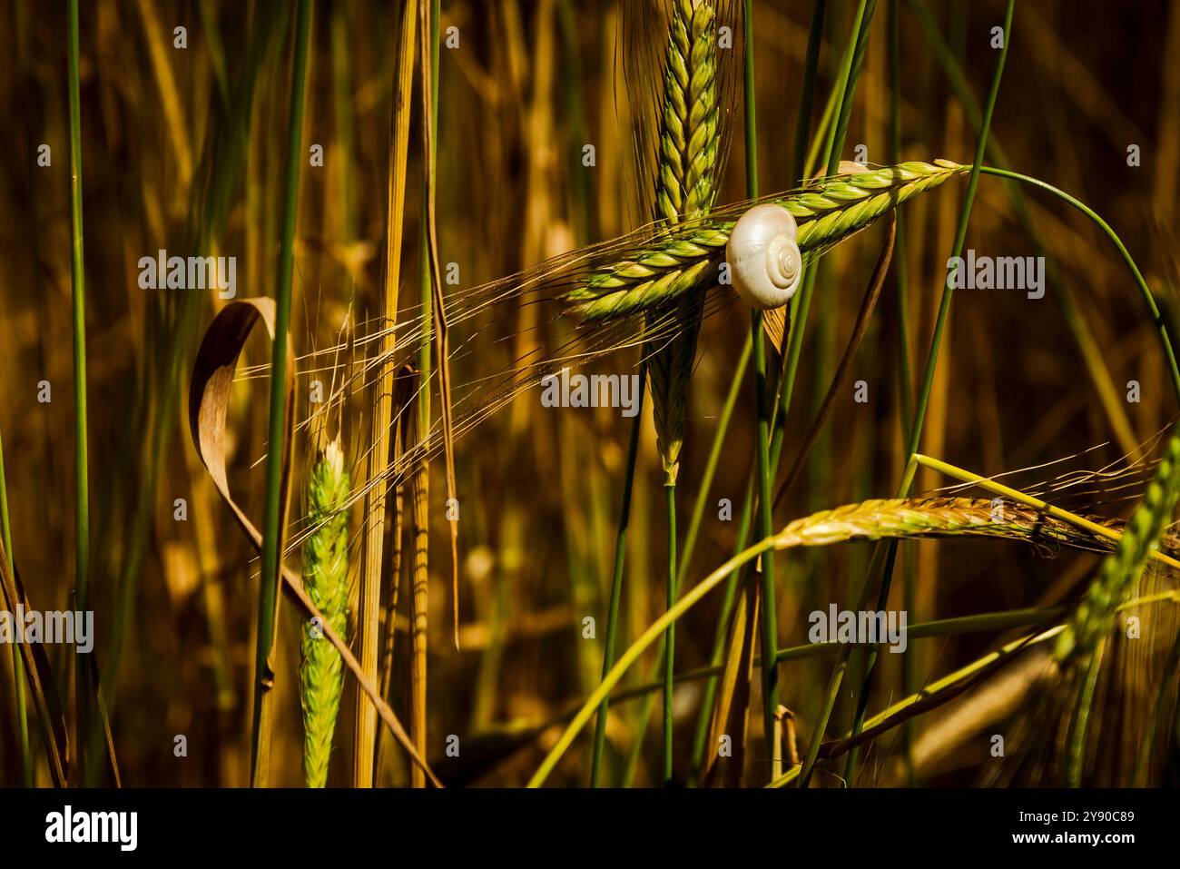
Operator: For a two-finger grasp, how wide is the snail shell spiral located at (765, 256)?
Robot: 1.6cm
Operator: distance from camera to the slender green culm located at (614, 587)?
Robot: 16.1cm
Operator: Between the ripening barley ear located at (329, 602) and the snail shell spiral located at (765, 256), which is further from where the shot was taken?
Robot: The ripening barley ear
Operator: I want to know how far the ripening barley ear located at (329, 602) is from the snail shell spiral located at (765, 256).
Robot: 9.4cm
